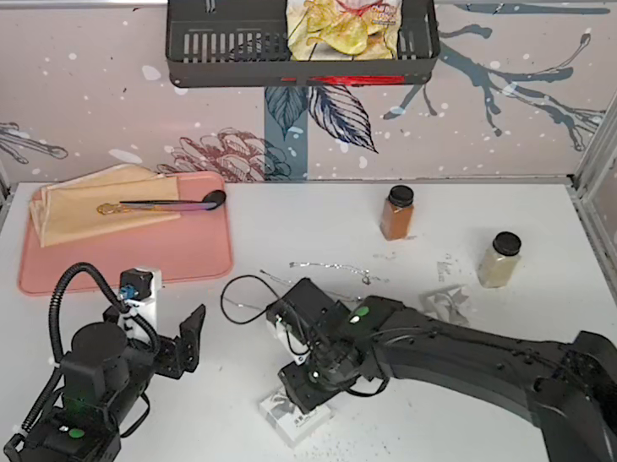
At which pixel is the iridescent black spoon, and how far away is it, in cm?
(216, 199), 118.1 cm
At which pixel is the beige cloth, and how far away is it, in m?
(65, 212), 1.185 m
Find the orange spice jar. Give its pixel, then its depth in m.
(397, 217), 1.104 m
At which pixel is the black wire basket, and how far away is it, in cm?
(215, 40), 95.5 cm
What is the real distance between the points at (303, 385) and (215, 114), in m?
0.56
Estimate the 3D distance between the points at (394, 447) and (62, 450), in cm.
49.5
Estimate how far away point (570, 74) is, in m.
1.09
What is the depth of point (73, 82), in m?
1.09
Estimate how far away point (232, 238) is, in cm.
114.1
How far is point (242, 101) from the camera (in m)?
1.13
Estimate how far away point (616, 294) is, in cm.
108.4
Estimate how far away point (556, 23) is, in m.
1.01
